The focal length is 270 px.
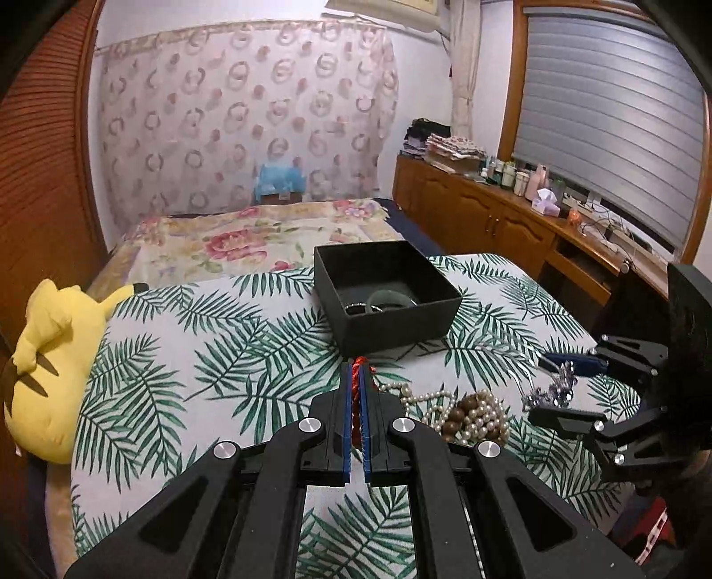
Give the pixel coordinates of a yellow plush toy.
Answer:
(49, 370)

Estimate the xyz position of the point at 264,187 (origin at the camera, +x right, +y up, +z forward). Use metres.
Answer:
(-0.664, 0.837, 1.784)

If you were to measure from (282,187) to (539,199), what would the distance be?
1.68 m

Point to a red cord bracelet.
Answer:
(356, 383)

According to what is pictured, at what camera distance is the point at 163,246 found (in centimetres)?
95.4

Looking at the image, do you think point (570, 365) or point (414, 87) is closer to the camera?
point (570, 365)

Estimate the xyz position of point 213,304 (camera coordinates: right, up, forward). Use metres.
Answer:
(-0.175, -0.001, 0.305)

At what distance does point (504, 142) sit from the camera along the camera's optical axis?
151.3 cm

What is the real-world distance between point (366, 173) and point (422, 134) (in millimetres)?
562

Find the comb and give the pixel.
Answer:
(552, 388)

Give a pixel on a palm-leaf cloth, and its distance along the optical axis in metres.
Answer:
(200,356), 0.243 metres

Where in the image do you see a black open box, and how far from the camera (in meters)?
(387, 294), 0.321 meters

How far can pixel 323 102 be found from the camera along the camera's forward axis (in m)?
1.62

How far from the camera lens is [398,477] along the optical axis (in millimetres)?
65

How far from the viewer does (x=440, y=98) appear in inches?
71.49

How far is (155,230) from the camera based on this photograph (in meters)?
1.01

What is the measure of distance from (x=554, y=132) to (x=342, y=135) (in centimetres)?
155.0

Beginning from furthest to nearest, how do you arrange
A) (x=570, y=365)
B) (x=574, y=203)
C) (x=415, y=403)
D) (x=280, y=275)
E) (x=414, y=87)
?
(x=414, y=87) → (x=574, y=203) → (x=280, y=275) → (x=415, y=403) → (x=570, y=365)

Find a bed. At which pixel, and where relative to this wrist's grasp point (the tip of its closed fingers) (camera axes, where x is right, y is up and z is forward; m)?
(249, 241), offset (-0.439, 0.292, 0.927)

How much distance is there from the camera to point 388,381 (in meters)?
0.25

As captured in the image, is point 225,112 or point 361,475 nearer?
point 361,475

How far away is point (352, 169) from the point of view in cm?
200.3

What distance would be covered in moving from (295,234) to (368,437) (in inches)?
44.51
